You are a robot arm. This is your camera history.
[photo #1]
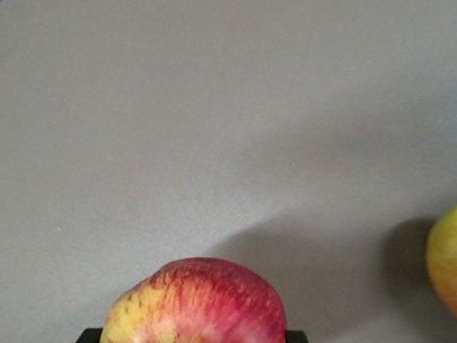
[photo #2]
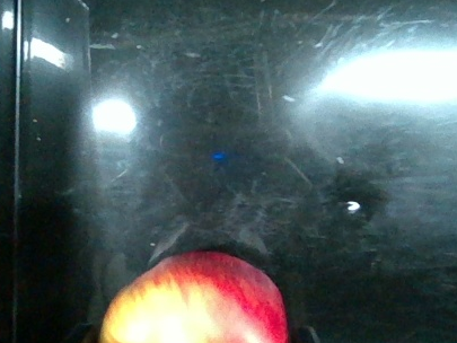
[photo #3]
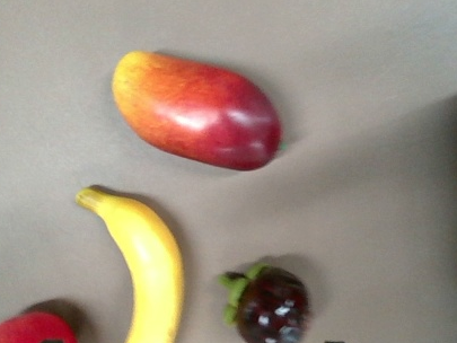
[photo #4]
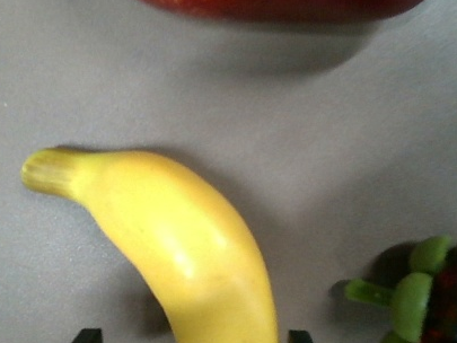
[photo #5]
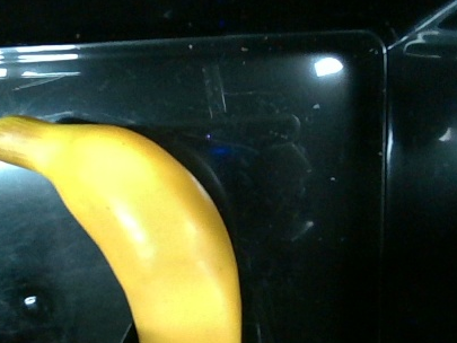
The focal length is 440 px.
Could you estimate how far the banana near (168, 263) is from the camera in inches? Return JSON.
{"estimate_in": 4.7}

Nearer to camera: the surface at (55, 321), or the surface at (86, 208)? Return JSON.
{"estimate": "surface at (86, 208)"}

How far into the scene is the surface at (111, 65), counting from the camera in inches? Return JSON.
{"estimate_in": 6.8}

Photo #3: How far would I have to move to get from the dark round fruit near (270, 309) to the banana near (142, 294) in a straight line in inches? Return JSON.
{"estimate_in": 3.7}

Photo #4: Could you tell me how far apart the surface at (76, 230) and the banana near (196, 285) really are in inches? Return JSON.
{"estimate_in": 2.5}

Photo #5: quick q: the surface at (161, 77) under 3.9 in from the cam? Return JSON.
{"estimate": false}

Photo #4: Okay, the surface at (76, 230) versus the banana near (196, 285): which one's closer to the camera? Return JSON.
{"estimate": "banana near (196, 285)"}

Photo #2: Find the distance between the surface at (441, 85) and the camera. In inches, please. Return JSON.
{"estimate_in": 7.3}

